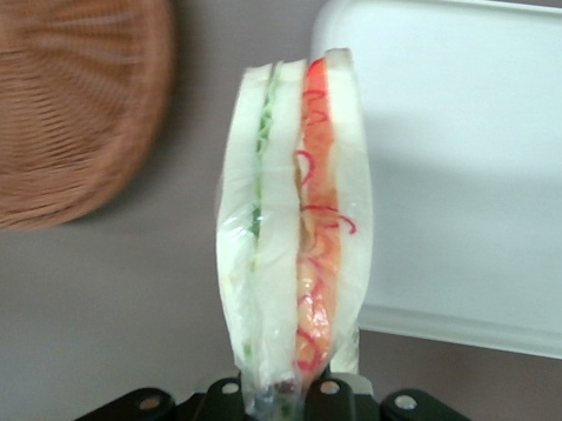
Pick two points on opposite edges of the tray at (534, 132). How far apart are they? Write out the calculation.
True span ~ 26.9 cm
Edge pixels: (491, 347), (528, 5)
Span in pixels = sqrt((528 - 491)**2 + (347 - 5)**2) = 344 px
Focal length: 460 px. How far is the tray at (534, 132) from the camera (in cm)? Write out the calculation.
Depth = focal length * true span / span in pixels = 460 * 26.9 / 344 = 36.0 cm
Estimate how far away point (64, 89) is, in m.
0.353
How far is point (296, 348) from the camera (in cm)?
12.4
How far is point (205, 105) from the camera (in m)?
0.356
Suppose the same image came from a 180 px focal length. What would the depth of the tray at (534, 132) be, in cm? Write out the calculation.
Depth = focal length * true span / span in pixels = 180 * 26.9 / 344 = 14.1 cm
